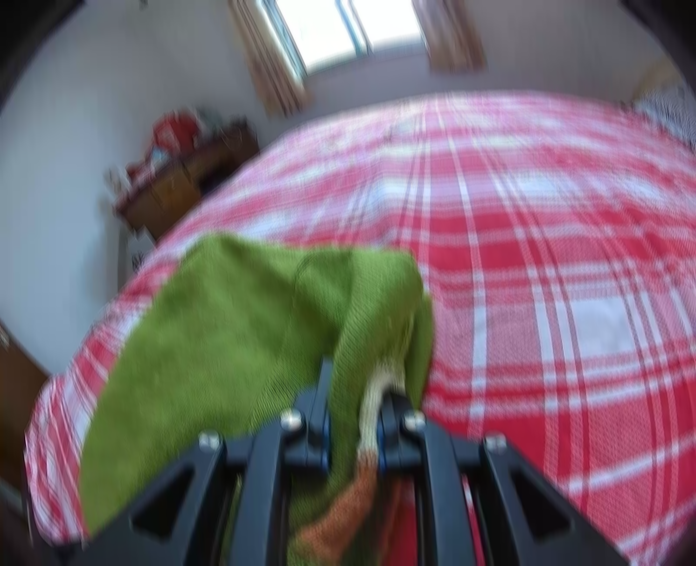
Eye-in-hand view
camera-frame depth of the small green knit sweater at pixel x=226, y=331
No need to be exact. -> ~152 mm
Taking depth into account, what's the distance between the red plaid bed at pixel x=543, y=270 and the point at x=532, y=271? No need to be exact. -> ~8 mm
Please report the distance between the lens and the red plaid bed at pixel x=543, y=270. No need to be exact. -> ~136 mm
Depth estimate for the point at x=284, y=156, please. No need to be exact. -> ~631 mm
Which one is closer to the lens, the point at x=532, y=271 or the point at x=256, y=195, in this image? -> The point at x=532, y=271
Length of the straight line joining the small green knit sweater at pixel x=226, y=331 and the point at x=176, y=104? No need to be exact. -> ~2715 mm
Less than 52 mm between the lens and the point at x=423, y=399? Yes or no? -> No
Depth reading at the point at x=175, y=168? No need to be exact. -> ~1262 mm
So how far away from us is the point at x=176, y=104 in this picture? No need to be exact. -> ~1538 mm
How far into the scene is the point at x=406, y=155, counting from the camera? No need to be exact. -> ~335 mm
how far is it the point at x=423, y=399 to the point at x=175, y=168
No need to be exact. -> ~1834 mm
